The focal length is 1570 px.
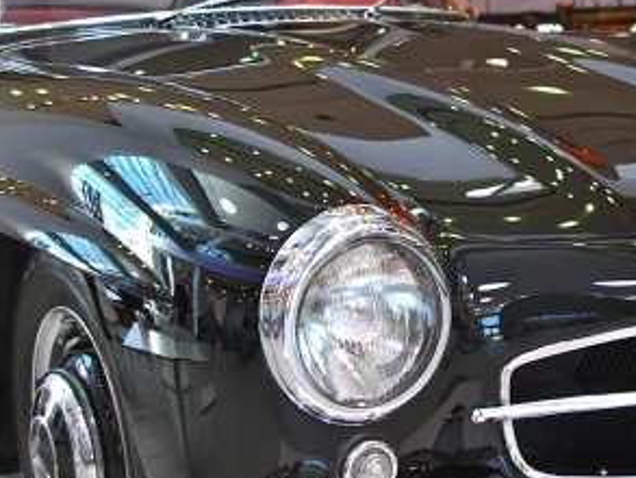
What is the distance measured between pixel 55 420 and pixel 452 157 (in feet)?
2.01

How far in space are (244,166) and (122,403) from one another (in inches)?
12.1

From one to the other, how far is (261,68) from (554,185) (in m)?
0.60

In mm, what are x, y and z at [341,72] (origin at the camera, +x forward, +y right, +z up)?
(2356, 36, 249)

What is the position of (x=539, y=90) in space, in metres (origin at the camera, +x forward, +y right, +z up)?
(2.32, 0.33, 0.22)

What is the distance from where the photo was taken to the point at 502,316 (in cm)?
174

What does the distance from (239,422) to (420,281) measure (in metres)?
0.25

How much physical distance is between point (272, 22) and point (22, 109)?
29.2 inches

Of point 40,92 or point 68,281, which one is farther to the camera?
point 40,92

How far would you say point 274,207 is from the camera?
1.72 m

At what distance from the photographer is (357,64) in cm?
242

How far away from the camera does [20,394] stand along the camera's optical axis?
224 centimetres

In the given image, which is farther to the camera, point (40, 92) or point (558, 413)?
point (40, 92)

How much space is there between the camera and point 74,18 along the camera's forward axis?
2845 millimetres

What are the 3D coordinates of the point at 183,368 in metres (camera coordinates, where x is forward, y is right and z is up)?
(1.72, -0.15, -0.14)

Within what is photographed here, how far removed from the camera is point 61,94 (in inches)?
87.0

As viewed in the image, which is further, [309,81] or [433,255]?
[309,81]

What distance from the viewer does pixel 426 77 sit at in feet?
7.71

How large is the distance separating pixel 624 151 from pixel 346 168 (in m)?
0.45

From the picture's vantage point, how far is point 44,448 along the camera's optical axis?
2.09m

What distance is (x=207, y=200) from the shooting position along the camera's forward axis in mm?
1751
